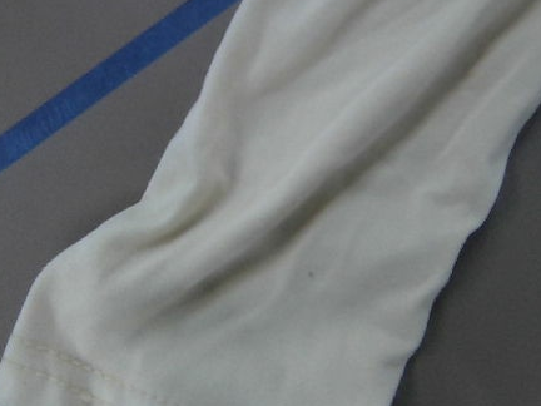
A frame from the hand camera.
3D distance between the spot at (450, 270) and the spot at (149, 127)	9.5 centimeters
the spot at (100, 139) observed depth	17.4 centimeters
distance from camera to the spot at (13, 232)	17.1 centimeters
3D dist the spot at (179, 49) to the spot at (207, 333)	8.5 centimeters
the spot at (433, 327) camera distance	16.2 centimeters
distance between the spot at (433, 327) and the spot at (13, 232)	12.4 centimeters
